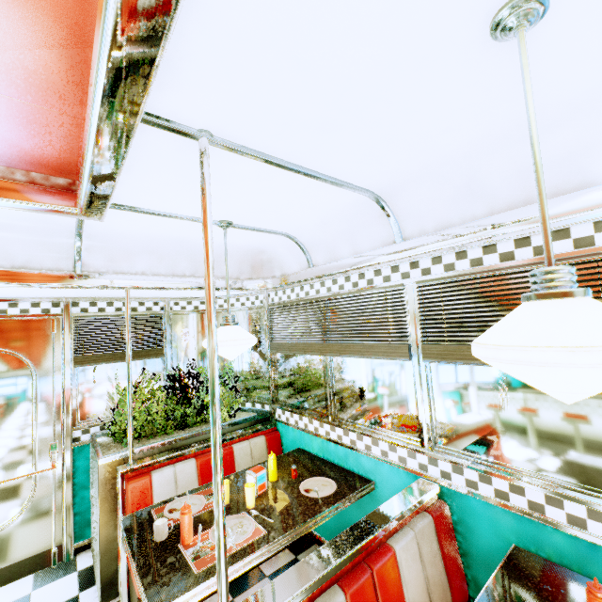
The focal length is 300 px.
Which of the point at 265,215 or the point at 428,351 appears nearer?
the point at 428,351

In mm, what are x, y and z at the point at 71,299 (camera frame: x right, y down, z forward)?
(-2526, -15, 3307)

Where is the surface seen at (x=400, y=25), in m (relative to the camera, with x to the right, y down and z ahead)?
(0.29, -0.81, 0.89)

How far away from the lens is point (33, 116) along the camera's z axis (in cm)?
130

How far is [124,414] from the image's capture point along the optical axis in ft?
10.3

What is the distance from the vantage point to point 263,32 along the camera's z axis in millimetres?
879

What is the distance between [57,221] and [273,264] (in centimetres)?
191

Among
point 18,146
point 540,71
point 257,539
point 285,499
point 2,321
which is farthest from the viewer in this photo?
point 2,321

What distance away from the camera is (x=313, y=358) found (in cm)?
317

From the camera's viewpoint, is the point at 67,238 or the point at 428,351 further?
the point at 67,238

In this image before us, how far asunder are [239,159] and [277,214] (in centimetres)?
82

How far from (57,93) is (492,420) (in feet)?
8.96

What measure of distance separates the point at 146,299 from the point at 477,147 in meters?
3.72

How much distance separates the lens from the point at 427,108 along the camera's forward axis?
1.25 m

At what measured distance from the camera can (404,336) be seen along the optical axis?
2270 mm

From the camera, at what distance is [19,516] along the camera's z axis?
2.92 metres

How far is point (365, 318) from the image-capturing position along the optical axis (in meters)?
2.58

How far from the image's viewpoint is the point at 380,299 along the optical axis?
2441 mm

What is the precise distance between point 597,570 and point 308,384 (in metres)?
2.27

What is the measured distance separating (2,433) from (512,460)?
4316 mm

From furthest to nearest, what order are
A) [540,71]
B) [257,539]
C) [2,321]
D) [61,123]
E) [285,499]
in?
[2,321] > [285,499] > [257,539] > [61,123] > [540,71]

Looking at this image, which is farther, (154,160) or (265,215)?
(265,215)

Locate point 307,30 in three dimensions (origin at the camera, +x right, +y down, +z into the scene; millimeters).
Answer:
(18, -792, 882)
